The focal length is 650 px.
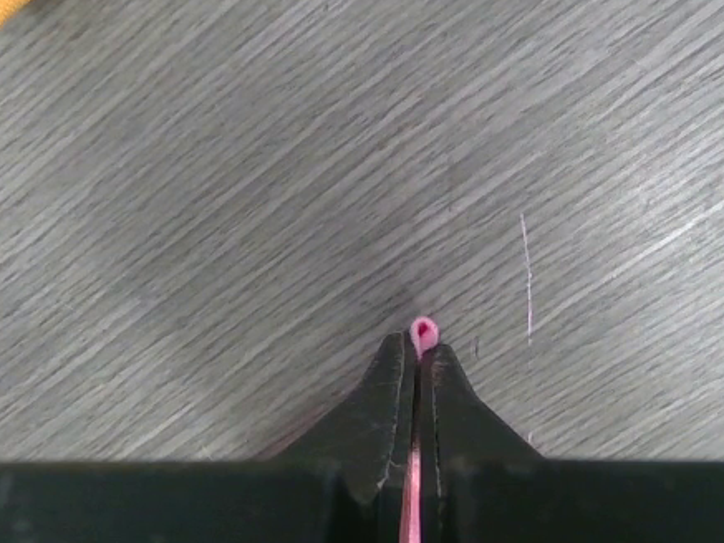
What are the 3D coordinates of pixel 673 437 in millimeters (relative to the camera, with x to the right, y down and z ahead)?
(74, 40, 147)

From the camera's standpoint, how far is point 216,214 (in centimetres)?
15.5

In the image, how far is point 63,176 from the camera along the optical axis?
0.521ft

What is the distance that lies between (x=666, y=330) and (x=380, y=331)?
0.067 m

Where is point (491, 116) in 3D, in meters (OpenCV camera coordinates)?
(0.029, -0.034, 0.141)

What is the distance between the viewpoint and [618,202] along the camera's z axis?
140 mm

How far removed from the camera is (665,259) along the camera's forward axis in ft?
0.459

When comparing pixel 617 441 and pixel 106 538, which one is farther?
pixel 617 441

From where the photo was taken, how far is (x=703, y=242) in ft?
0.453

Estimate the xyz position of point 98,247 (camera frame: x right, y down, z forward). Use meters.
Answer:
(-0.062, -0.006, 0.160)

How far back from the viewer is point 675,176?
0.448 ft

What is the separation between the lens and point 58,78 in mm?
155

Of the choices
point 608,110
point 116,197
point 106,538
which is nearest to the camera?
point 106,538

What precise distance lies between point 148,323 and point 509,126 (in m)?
0.097

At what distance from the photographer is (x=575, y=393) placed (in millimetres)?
149

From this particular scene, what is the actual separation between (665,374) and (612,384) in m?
0.012

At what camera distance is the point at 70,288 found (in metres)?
0.164

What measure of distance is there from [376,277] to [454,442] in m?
0.069

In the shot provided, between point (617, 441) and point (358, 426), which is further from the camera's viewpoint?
point (617, 441)

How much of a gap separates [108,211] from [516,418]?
108mm

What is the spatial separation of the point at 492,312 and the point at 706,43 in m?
0.074

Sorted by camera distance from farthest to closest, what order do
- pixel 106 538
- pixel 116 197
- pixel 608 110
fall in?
1. pixel 116 197
2. pixel 608 110
3. pixel 106 538
